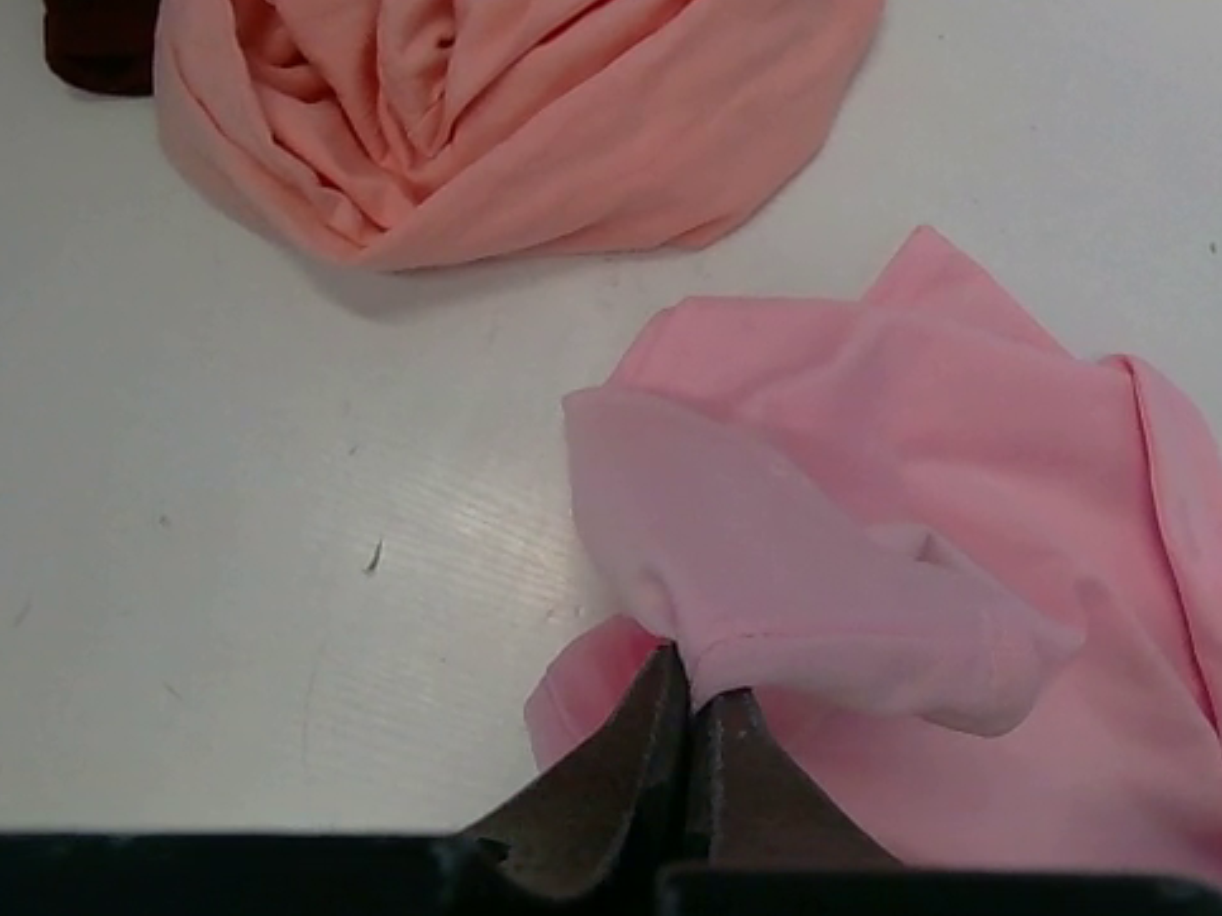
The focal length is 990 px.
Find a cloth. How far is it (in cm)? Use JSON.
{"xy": [401, 105], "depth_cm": 31.4}
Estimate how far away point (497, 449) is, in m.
0.358
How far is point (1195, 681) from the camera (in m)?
0.385
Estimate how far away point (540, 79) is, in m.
0.312
